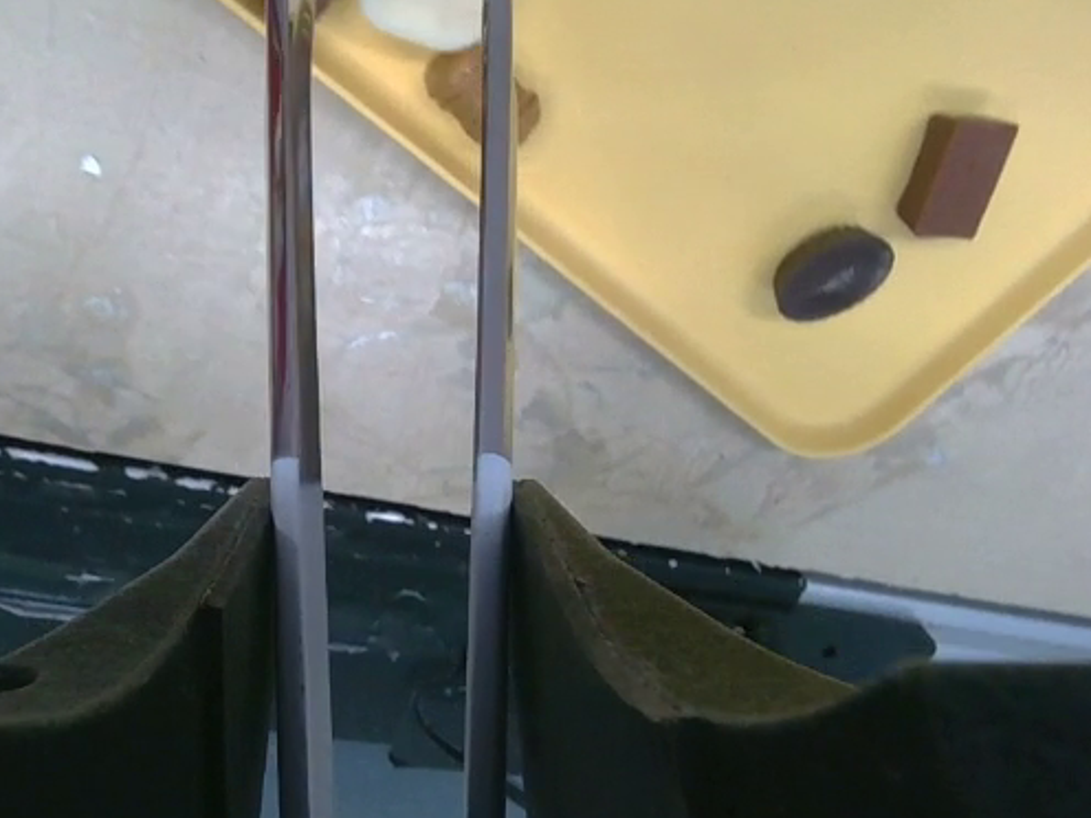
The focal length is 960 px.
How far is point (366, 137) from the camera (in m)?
0.277
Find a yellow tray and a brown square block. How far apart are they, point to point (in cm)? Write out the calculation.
Yellow tray: at (746, 42), depth: about 27.3 cm
Brown square block: at (946, 196), depth: about 28.7 cm
Gap across the image: about 7.8 cm
Depth gap = 28.7 - 27.3 = 1.4 cm
Total distance = sqrt(gap across the image^2 + depth gap^2) = sqrt(7.8^2 + 1.4^2) = 7.9 cm
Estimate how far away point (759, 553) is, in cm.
37.8
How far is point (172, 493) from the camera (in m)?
0.329
